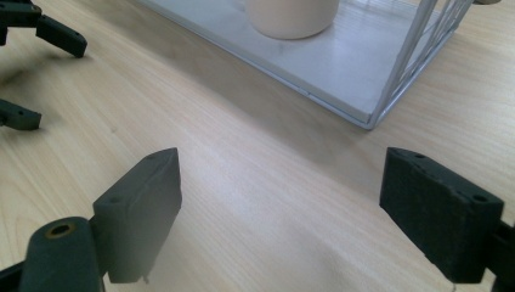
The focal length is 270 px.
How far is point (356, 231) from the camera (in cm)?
15.3
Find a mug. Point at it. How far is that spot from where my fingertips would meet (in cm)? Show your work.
Where the fingertips would meet: pixel (277, 161), depth: about 11.2 cm
Mug: pixel (295, 16), depth: about 21.4 cm
Forward = object depth - fingertip depth = 21.4 - 11.2 = 10.2 cm
Right of the fingertips: about 2.3 cm
Down from the fingertips: about -11.1 cm
Straight-line distance = sqrt(forward^2 + right^2 + down^2) = sqrt(10.2^2 + 2.3^2 + (-11.1)^2) = 15.2 cm
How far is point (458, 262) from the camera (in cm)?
6.8
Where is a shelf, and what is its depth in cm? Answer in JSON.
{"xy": [340, 72], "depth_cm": 20.7}
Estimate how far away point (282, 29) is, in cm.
22.5
